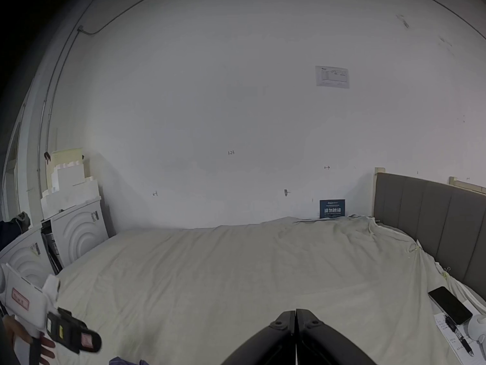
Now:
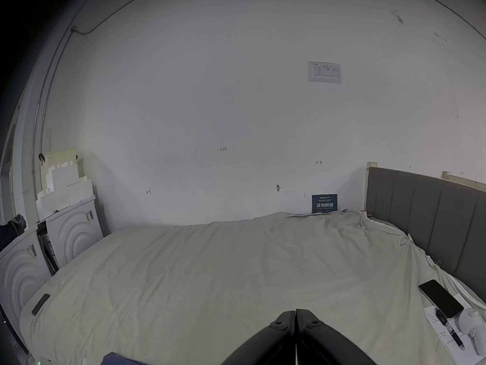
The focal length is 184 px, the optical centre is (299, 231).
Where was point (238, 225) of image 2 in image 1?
[246, 229]
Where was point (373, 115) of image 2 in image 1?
[380, 120]
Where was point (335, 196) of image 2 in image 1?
[343, 202]
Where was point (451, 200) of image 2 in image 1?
[461, 207]
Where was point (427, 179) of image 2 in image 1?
[435, 185]
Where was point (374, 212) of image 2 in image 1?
[382, 218]
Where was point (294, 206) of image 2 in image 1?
[301, 211]
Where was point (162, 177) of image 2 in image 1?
[169, 180]
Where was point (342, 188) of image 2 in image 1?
[349, 194]
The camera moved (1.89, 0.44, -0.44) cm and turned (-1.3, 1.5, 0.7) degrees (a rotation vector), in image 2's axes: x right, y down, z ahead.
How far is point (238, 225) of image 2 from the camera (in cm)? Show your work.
Same point in image 1: (246, 229)
Lens distortion: small
With the camera's turn undone = (246, 229) rotated by (1.3, -1.5, -0.7) degrees = (241, 225)
Shift in x = 241 - 238 = 3 px, too small to triangulate
Estimated depth: about 104.1 cm
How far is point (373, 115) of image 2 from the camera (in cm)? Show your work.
Same point in image 1: (380, 120)
Lens distortion: too large to triangulate
Estimated depth: about 105.5 cm
